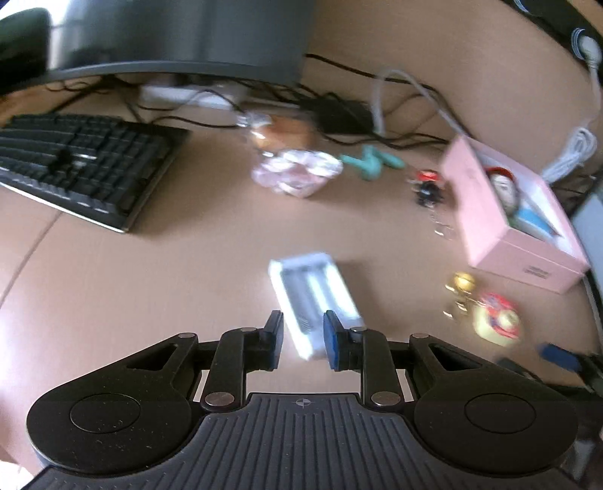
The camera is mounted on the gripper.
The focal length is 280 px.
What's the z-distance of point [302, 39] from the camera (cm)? 23.0
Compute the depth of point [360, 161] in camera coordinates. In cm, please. 32.3
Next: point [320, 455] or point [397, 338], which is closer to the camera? point [320, 455]
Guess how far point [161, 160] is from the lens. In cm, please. 25.4
